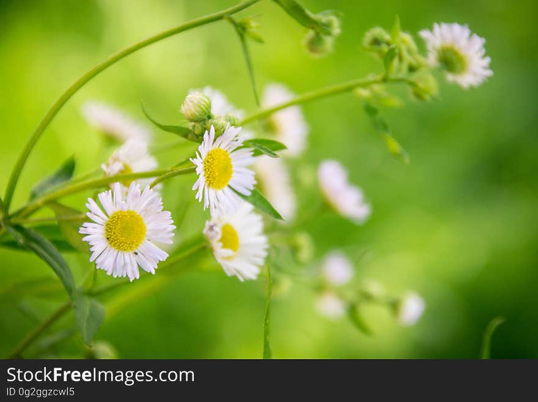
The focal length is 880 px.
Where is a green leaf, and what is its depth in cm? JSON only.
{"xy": [266, 318], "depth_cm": 17.1}
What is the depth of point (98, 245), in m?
0.166
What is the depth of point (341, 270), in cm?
24.4
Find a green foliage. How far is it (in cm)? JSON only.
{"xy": [54, 178], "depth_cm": 19.7}
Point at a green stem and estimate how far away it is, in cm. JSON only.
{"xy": [95, 185], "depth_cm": 17.4}
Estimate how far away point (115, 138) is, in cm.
25.1
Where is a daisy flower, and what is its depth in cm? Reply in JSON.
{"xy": [128, 230], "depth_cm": 16.7}
